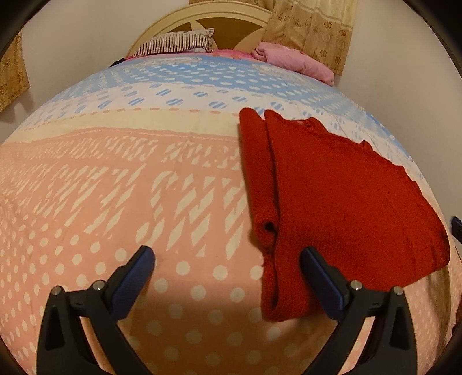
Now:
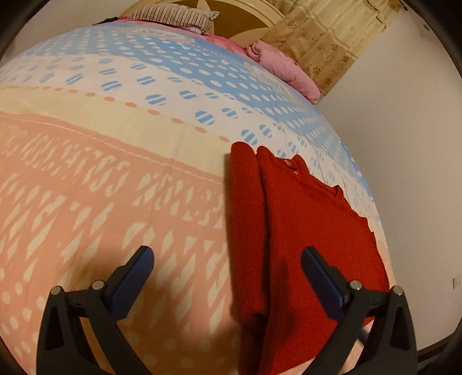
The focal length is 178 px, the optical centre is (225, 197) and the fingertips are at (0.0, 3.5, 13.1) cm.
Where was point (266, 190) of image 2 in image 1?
[274, 139]
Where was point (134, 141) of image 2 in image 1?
[160, 127]
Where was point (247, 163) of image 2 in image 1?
[253, 121]
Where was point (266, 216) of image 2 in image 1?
[274, 157]
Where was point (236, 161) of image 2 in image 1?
[243, 120]
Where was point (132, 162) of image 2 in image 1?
[160, 139]
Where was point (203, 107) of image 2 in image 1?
[215, 99]
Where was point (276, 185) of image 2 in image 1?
[286, 136]
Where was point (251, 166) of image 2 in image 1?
[258, 123]
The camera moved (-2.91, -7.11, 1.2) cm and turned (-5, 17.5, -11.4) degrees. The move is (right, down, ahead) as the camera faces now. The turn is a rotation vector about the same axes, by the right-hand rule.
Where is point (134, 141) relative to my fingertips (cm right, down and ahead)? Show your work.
In image 1: (160, 127)
Lens distortion: too large to triangulate
Depth by eye ≈ 15.4 cm
Right of the camera ≈ -9.1 cm
Down from the camera ≈ -5.6 cm
From the fingertips = (right, down, depth) - fingertips = (-9.1, -5.6, 15.4) - (0.0, 3.5, 13.1) = (-9.1, -9.1, 2.3) cm
Between the fingers? no
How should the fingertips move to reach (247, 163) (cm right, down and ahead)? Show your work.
In image 1: (253, 121)
Lens distortion: too large to triangulate
Depth by eye ≈ 17.1 cm
Right of the camera ≈ 2.2 cm
Down from the camera ≈ -3.4 cm
From the fingertips = (right, down, depth) - fingertips = (2.2, -3.4, 17.1) - (0.0, 3.5, 13.1) = (2.2, -6.9, 4.0) cm
Between the fingers? no
